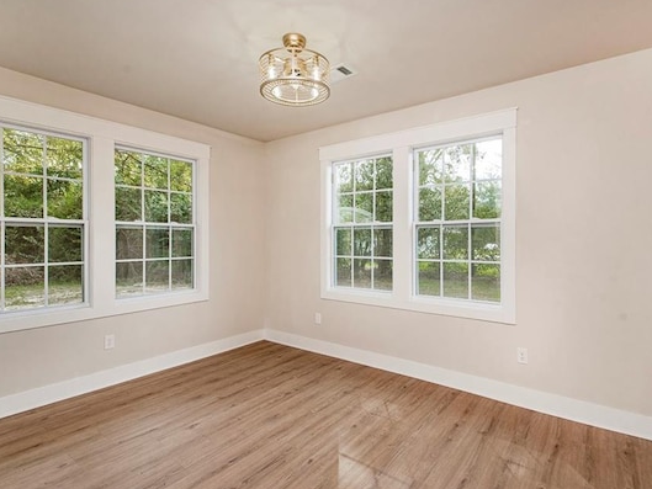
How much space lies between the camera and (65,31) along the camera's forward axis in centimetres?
235

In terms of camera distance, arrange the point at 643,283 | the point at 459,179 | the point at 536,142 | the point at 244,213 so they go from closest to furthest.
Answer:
the point at 643,283 < the point at 536,142 < the point at 459,179 < the point at 244,213

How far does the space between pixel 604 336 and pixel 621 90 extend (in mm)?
1767

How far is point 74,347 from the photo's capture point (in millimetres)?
3227

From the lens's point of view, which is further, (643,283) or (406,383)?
(406,383)

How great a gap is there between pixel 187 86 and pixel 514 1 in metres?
2.52

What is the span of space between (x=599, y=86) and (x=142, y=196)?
4.11 meters

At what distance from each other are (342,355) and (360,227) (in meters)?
1.48

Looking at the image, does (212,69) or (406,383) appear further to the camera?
(406,383)

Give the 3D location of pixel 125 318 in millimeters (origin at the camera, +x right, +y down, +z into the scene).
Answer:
(-1942, 719, 3568)

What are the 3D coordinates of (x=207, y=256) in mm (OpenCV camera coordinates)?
(-1373, 145, 4254)

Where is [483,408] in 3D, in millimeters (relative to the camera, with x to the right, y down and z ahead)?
(1272, 1319, 2838)

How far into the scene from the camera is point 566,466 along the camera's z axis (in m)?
2.08

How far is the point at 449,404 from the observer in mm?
2913

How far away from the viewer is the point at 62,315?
3154 mm

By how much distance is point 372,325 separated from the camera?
12.6 feet

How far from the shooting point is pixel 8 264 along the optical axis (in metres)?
2.96

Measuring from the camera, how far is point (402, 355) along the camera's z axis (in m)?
3.61

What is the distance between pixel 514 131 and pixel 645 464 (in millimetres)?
2447

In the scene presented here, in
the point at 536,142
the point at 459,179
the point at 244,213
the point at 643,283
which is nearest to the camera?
the point at 643,283

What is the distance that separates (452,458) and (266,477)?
1130 mm

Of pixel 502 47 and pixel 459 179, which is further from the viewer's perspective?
pixel 459 179

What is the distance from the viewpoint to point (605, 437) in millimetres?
2376
